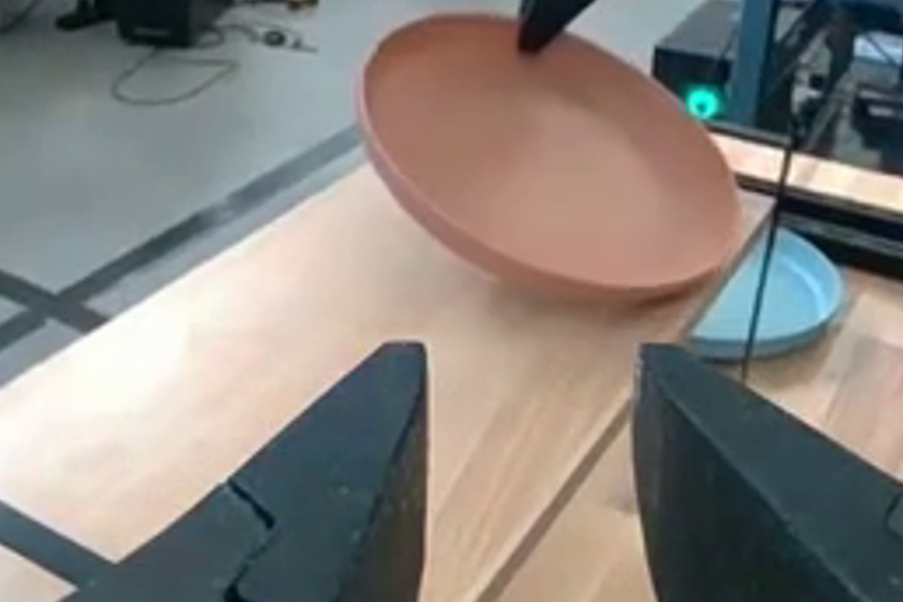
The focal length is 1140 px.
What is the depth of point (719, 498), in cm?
8.1
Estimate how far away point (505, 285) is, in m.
0.499
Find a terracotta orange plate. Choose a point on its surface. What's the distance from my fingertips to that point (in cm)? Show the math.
Where the fingertips would meet: at (546, 398), depth ≈ 11.0 cm
Terracotta orange plate: at (547, 159), depth ≈ 58.3 cm
Forward = object depth − fingertip depth = 58.3 − 11.0 = 47.3 cm
Right of the fingertips ≈ 4.4 cm
Down from the fingertips ≈ -4.0 cm
Total distance = √(forward² + right² + down²) = √(47.3² + 4.4² + (-4.0)²) = 47.7 cm
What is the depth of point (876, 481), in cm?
7.5
